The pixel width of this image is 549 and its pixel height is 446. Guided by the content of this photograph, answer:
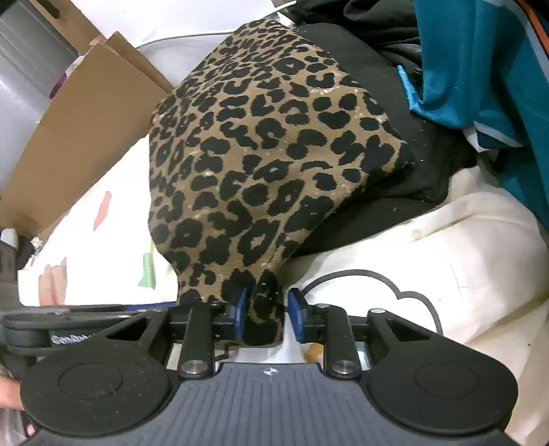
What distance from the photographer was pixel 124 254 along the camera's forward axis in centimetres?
28.4

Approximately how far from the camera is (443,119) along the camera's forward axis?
14.6 cm

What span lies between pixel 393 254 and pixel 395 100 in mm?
128

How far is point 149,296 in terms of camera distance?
0.23m

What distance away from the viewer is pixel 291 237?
15.1 cm

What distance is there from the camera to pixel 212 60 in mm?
267

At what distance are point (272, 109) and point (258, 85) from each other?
1.45 inches

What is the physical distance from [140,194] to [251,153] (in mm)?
243

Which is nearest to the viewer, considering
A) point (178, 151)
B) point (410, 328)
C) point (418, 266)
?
point (410, 328)

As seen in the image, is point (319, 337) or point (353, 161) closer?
point (319, 337)

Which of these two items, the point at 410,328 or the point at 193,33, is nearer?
the point at 410,328

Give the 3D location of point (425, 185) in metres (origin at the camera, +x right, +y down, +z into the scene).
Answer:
(0.099, -0.035, 0.146)

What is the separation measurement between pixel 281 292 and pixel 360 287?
52mm

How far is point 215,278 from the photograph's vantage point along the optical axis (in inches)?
6.58

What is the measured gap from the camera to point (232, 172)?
173 millimetres

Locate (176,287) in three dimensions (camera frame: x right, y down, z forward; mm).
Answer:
(-94, 46, 218)

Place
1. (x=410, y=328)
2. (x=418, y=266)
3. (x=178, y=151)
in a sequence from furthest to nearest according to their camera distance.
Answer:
(x=178, y=151) → (x=418, y=266) → (x=410, y=328)

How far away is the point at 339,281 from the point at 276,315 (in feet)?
0.15

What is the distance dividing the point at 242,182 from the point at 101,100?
31.7cm

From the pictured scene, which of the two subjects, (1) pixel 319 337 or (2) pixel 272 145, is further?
(2) pixel 272 145

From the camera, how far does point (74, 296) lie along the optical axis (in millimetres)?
324

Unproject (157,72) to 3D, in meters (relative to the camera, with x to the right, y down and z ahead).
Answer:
(-0.186, -0.254, 0.295)

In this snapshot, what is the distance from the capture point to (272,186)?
0.540 feet
